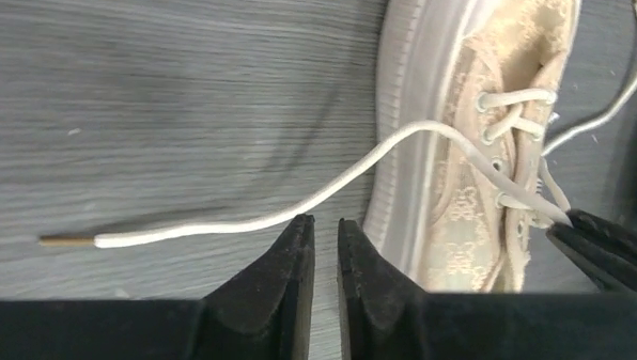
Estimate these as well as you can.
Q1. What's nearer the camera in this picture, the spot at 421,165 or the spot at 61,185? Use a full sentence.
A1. Weighing the spot at 421,165 against the spot at 61,185 for camera distance, the nearer is the spot at 61,185.

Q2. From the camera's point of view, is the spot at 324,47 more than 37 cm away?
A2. no

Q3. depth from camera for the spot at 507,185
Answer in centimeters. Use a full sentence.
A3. The camera depth at the spot at 507,185 is 18.4 cm.

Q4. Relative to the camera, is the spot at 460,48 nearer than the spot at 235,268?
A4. yes

